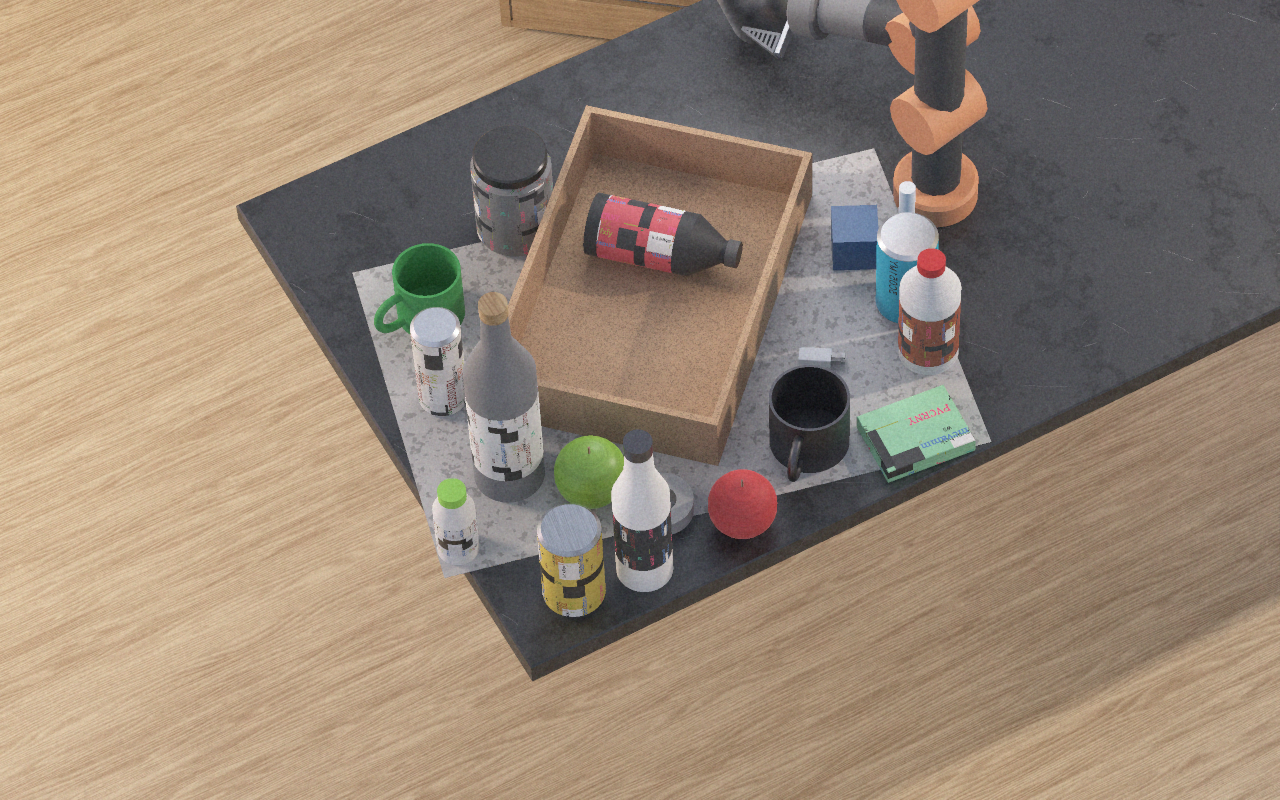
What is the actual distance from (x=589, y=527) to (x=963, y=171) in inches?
26.31

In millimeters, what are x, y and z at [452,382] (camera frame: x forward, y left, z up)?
(4631, 200, 19)

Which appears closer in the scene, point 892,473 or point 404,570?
point 892,473

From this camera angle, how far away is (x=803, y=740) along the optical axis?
5.235 m

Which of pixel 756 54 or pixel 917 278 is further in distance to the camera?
pixel 756 54

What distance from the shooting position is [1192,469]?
17.868ft

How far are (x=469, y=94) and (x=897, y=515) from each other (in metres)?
0.885

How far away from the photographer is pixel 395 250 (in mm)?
4815

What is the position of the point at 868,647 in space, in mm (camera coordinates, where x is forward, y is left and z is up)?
(5309, -279, -302)

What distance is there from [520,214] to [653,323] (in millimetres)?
187

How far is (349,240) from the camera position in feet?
15.830

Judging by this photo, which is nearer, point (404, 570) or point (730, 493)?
point (730, 493)

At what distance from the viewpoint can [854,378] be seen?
4.692 m

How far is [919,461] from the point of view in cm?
460.3

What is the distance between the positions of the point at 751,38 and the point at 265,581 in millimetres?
1004

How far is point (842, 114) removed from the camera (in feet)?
16.099

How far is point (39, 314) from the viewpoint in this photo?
564.6cm
